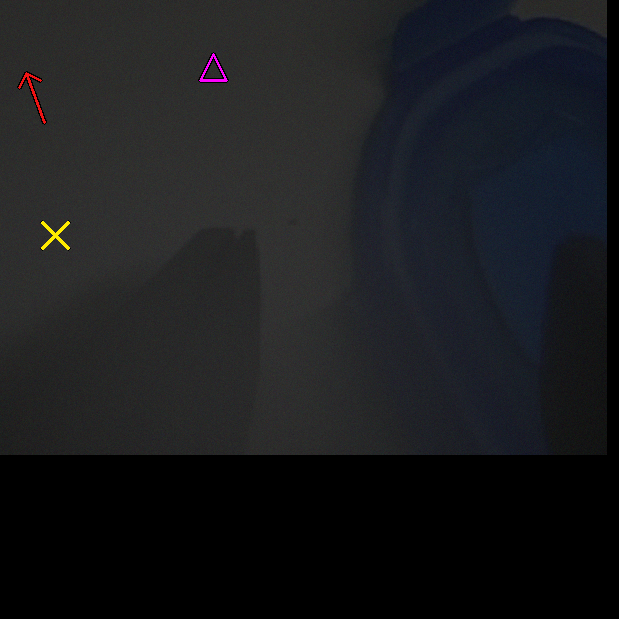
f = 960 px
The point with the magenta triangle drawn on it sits 6 in from the camera.
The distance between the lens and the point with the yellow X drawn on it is 5 in.
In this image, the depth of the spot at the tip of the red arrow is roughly 5 in.
